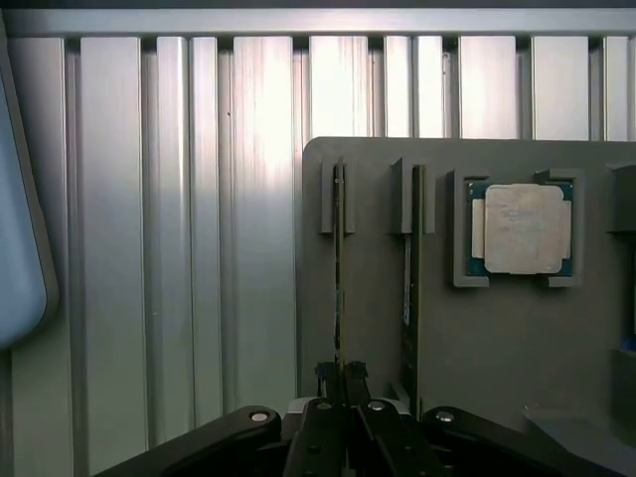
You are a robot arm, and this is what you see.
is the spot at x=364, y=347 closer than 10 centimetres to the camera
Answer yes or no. no
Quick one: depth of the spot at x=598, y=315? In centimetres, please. approximately 20.1 centimetres
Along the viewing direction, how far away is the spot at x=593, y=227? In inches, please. approximately 7.9 inches
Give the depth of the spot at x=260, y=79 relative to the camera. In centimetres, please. approximately 20.6 centimetres
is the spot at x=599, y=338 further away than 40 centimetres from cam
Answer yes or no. no
